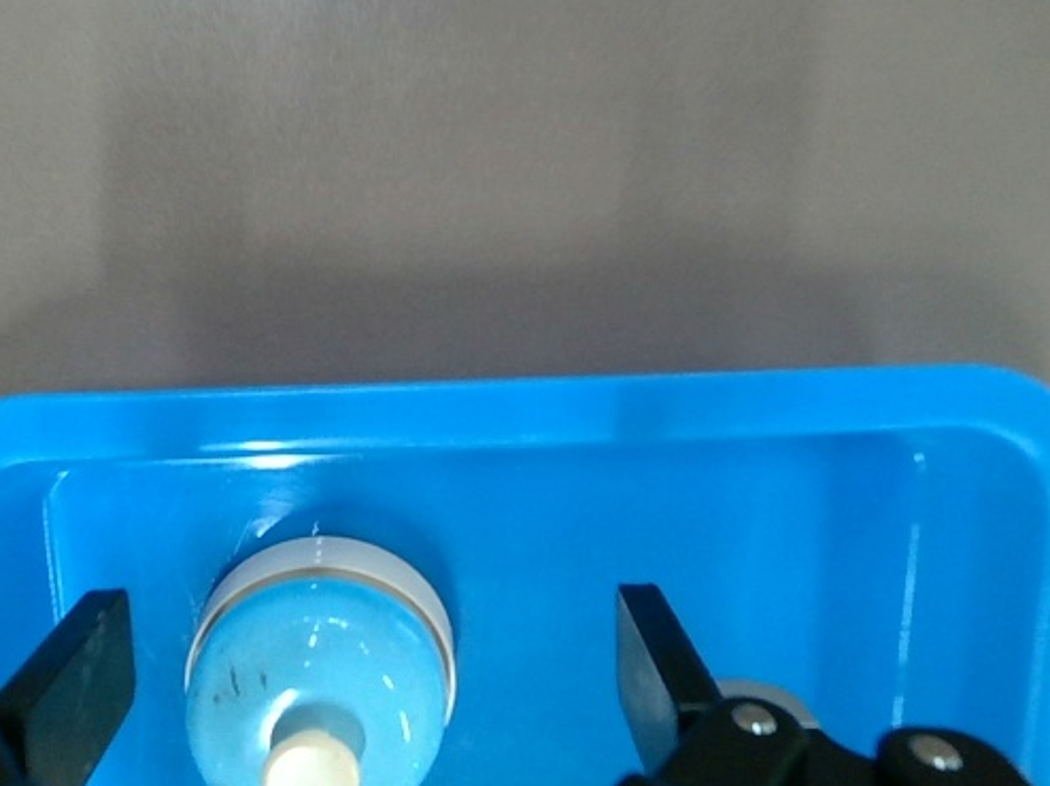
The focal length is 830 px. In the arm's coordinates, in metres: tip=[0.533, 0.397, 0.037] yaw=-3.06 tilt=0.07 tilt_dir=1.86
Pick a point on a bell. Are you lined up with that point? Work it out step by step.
Bell: at (315, 670)
Going straight down, the gripper lands at: (379, 518)
Offset right in the image ≈ -0.012 m
Offset up in the image ≈ -0.017 m
Image right, in the arm's axes = (cos(yaw), sin(yaw)) = (cos(-3.06), sin(-3.06)) = (-0.997, -0.082)
Image up, in the arm's axes = (-sin(yaw), cos(yaw)) = (0.082, -0.997)
Move = offset right · image right + offset up · image up = -0.012 · (-0.997, -0.082) + (-0.017) · (0.082, -0.997) = (0.011, 0.018) m
New position = tip + move = (0.533, 0.397) + (0.011, 0.018) = (0.544, 0.415) m
Distance to move = √(0.011² + 0.018²) = 0.021 m
Lined up (within 0.02 m)? 0.021 ≥ 0.02, so no
